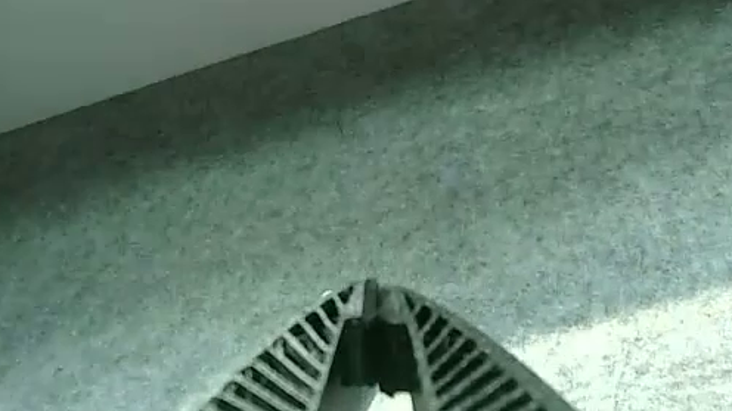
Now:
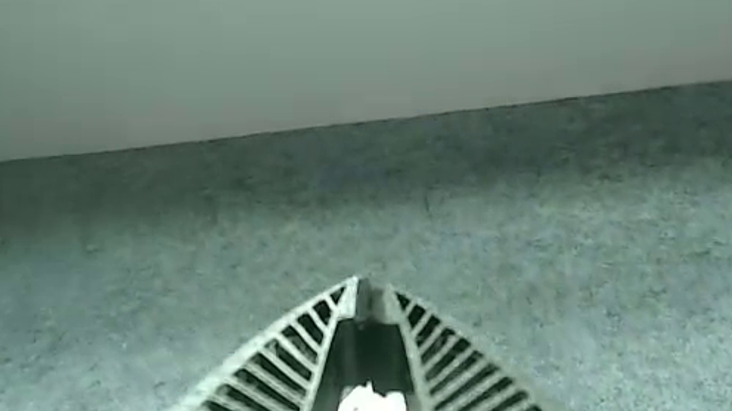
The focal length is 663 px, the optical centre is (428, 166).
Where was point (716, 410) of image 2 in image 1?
[628, 272]
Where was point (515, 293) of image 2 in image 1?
[438, 200]
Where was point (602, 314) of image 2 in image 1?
[519, 204]
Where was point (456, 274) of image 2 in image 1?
[380, 193]
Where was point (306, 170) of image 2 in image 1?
[214, 113]
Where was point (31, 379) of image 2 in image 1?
out of view
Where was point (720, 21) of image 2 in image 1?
out of view
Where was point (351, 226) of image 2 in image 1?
[271, 163]
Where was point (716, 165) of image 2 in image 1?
[608, 31]
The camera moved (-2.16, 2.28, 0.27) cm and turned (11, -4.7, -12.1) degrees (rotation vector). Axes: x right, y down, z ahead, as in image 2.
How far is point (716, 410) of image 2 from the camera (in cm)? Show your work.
Match in image 1: (628, 272)
Lens distortion: small
Without the rotation = (628, 272) rotated by (-11, 4.7, 12.1) degrees = (659, 463)
Shift in x = 659 - 716 = -57 px
Pixels from centre = 659 - 428 = 231 px
Depth = (focal length * move right - pixels from centre * move ahead) / shift = (663 * (-2.16) - 231 * 0.27) / (-57) = (-1432.08 - 62.37) / (-57) = -1494.45 / (-57) = 26.2 cm
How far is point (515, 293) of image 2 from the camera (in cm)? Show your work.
Match in image 1: (438, 200)
Lens distortion: small
Without the rotation = (438, 200) rotated by (-11, 4.7, 12.1) degrees = (472, 337)
Shift in y = 337 - 293 = 44 px
Pixels from centre = 337 - 166 = 171 px
Depth = (focal length * move down - pixels from centre * move ahead) / shift = (663 * 2.28 - 171 * 0.27) / 44 = (1511.64 - 46.17) / 44 = 1465.47 / 44 = 33.3 cm
